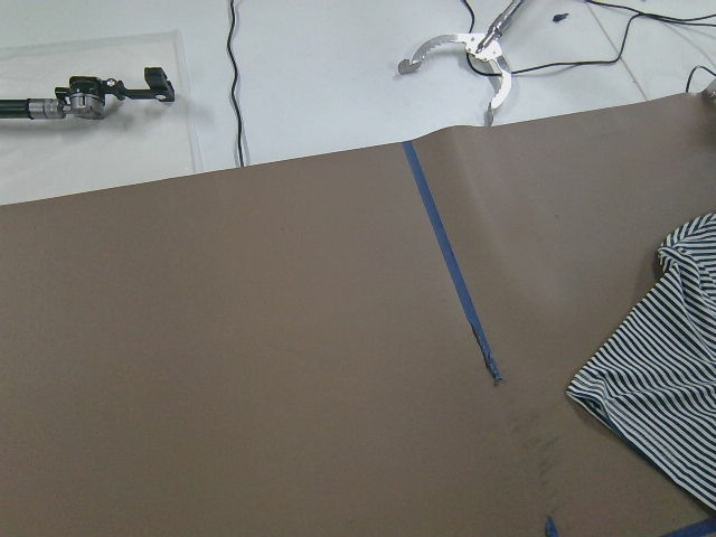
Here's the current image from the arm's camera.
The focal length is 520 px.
Say which is nearer to the lens: the surface at column 597, row 506 or the surface at column 341, row 185.
Answer:
The surface at column 597, row 506 sits closer.
What's the z-distance of the surface at column 533, row 339 from the camera?
Answer:
0.455 meters or so.
Would the surface at column 245, row 358 be more than 0.31 meters from the camera in this shot?
Answer:
Yep
How distant is the surface at column 53, row 229 from the surface at column 464, row 278?
Answer:
Straight line: 0.366 meters.
For this image, determine the depth of the surface at column 86, row 359.
Answer:
Roughly 0.411 meters from the viewpoint.
